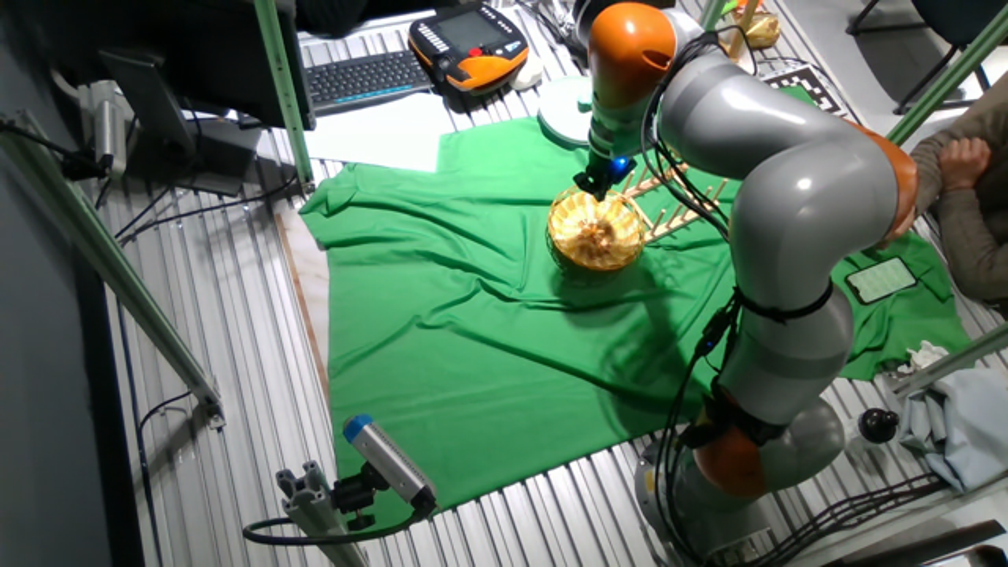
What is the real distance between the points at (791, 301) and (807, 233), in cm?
9.4
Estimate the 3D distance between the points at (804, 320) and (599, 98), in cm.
48.0
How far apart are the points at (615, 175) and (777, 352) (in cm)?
53.9
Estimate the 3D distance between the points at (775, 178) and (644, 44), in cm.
33.0
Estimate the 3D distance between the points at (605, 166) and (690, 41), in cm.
27.1
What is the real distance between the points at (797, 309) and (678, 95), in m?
0.31
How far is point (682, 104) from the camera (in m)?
0.91
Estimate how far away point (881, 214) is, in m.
0.76
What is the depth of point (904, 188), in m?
0.77
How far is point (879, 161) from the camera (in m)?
0.76
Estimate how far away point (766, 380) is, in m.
0.90
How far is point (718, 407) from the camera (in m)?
0.96
